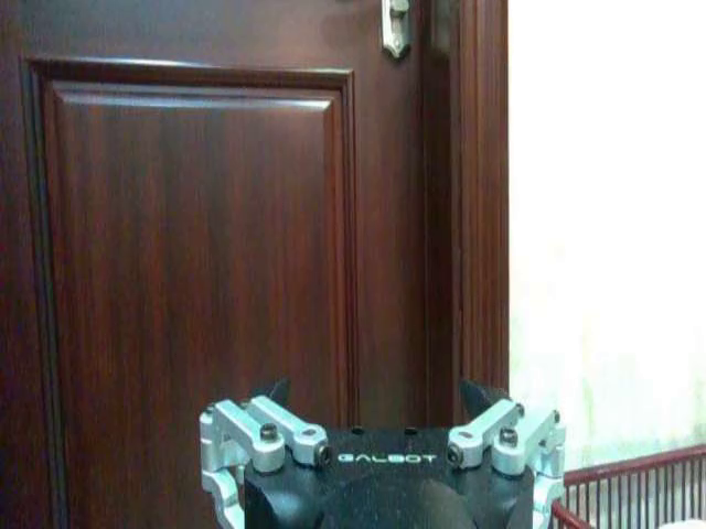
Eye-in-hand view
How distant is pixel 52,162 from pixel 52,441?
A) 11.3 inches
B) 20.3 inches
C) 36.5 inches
A
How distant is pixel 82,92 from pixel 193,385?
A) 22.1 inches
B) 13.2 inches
B
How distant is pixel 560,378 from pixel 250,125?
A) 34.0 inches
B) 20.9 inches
B
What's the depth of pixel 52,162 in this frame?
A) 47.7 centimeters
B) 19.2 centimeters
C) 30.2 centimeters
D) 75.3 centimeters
A
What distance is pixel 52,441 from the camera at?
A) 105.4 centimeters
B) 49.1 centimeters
B
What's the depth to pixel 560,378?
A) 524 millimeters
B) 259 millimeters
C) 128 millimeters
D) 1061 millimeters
A
